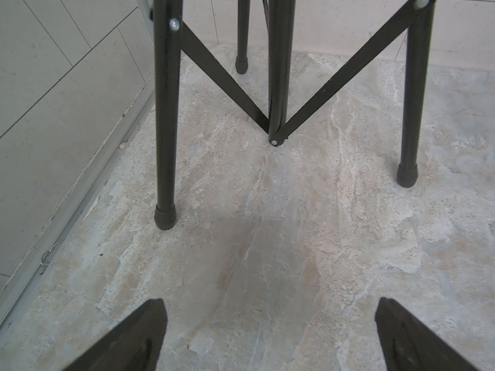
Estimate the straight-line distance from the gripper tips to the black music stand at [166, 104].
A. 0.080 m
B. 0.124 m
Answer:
B
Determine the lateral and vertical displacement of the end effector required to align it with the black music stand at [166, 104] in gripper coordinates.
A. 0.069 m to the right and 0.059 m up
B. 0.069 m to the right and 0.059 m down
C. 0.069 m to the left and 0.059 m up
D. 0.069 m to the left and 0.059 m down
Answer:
C
